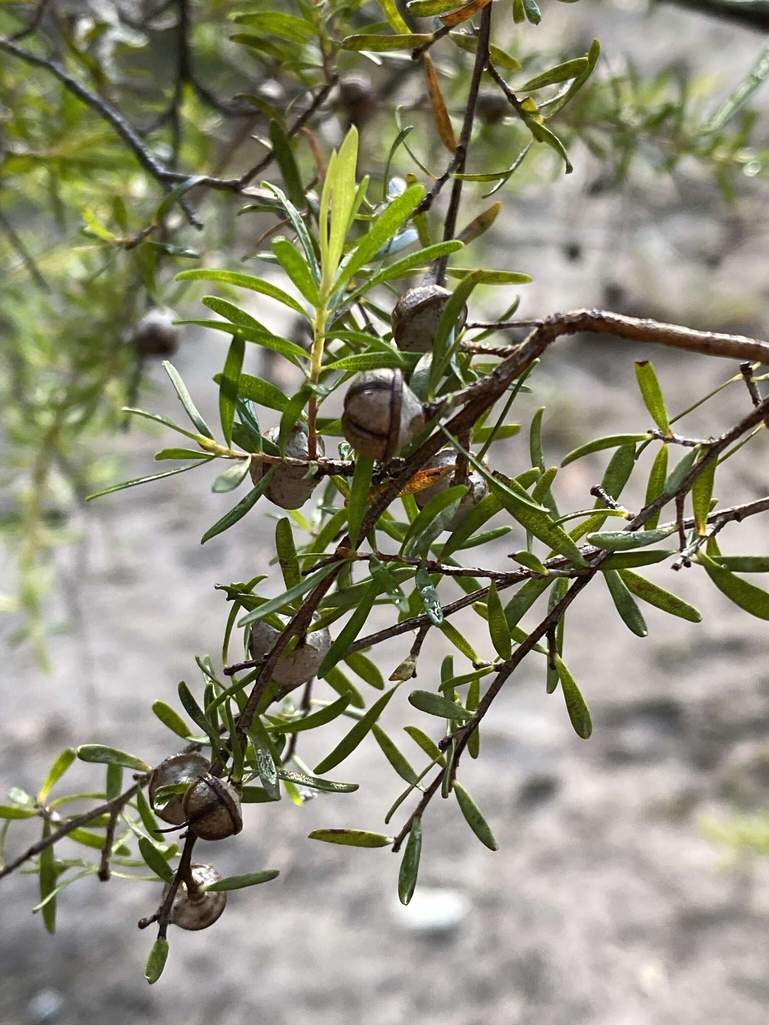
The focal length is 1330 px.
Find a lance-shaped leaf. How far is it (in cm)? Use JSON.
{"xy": [242, 284], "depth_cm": 12.7}
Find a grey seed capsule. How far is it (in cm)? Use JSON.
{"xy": [380, 413], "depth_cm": 12.1}
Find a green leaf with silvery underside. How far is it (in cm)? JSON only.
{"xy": [410, 863], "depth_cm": 14.7}
